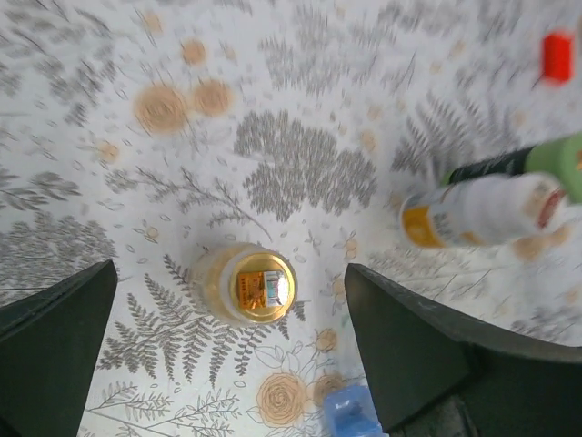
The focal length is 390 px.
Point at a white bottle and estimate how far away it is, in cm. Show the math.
Location: (496, 208)
Edge pixels: (475, 179), (491, 245)
Span in pixels = √((491 - 475)² + (245 - 179)²) = 68 px
Physical span ≈ 4.7 cm
Depth = focal length · physical span / span in pixels = 390 · 4.7 / 68 = 27.0 cm
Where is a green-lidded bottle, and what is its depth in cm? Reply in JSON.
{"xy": [574, 157], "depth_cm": 26.0}
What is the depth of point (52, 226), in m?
0.267
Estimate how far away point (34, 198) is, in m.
0.265
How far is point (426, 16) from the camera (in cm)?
37.7
